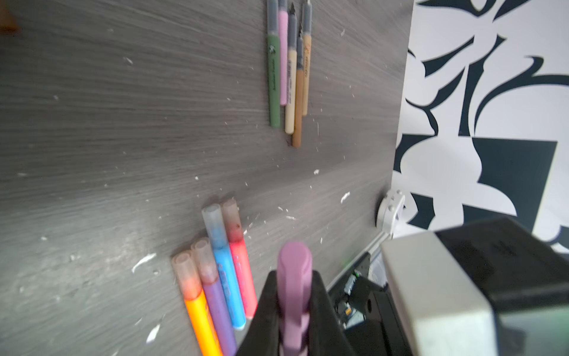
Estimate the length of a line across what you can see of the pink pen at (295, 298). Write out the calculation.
Real size ≈ 1.1 cm
Opposite edges: (278, 298), (309, 298)
Size in pixels = 309 − 278 = 31 px
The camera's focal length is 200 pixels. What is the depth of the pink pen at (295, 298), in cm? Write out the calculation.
Depth = focal length × real size ÷ size in pixels = 200 × 1.1 ÷ 31 = 7.1 cm
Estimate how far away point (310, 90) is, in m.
0.253
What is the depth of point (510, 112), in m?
0.453
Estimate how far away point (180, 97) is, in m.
0.148
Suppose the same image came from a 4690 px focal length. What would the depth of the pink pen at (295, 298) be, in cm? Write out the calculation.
Depth = focal length × real size ÷ size in pixels = 4690 × 1.1 ÷ 31 = 166.4 cm
